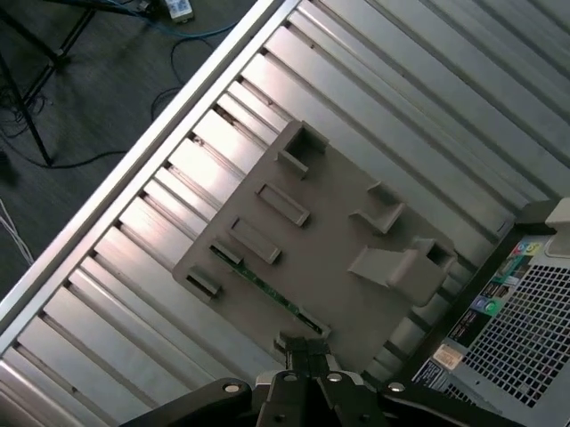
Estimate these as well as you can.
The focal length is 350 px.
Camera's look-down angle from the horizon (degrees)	86°
